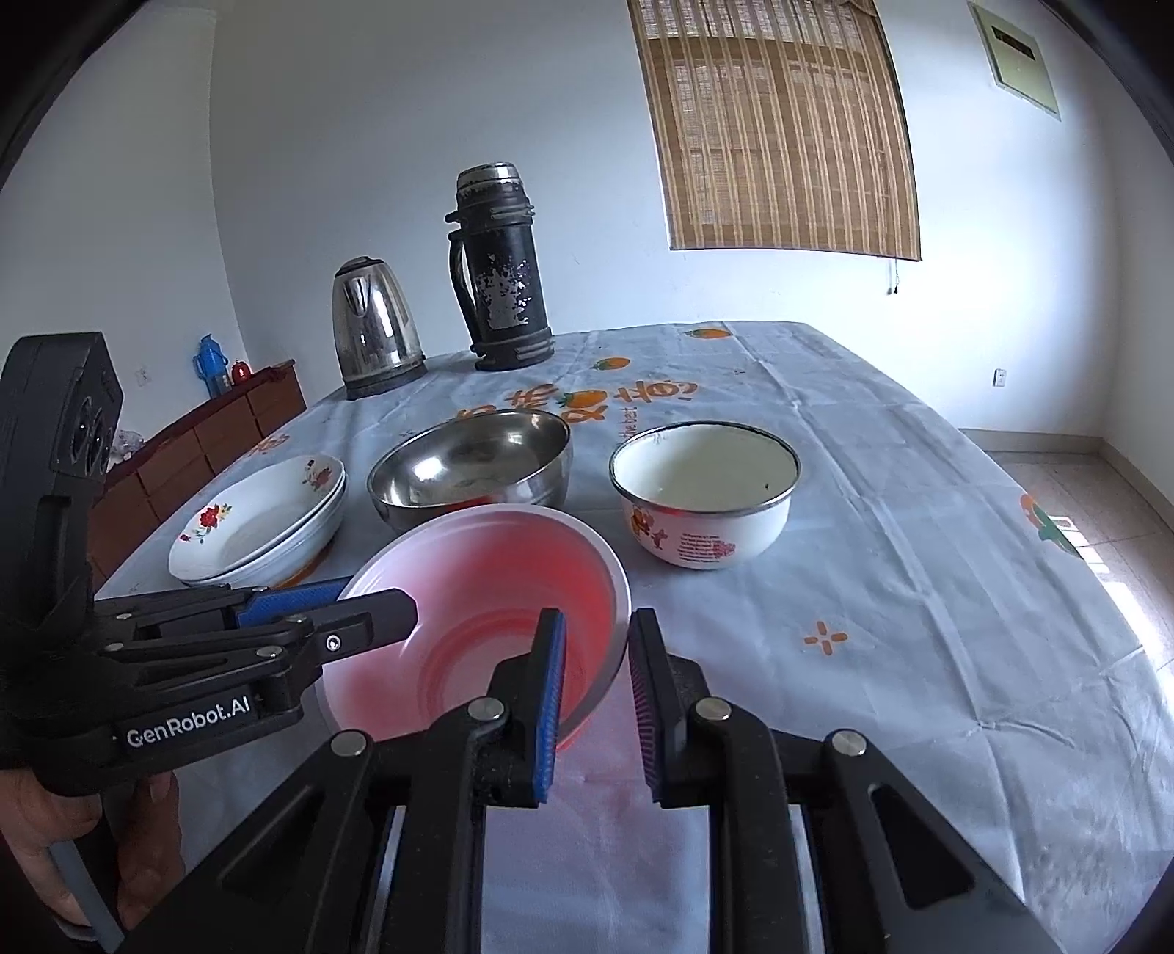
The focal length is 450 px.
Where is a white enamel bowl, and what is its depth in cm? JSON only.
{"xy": [705, 492], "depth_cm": 28.7}
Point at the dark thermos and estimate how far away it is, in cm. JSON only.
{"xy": [503, 265], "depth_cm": 58.3}
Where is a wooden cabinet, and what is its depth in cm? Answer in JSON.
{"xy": [221, 441], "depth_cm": 165.9}
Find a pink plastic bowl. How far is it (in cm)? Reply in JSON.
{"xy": [478, 610], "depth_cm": 18.3}
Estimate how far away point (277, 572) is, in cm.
24.7
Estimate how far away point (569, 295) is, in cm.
179.9
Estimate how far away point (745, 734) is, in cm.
7.0
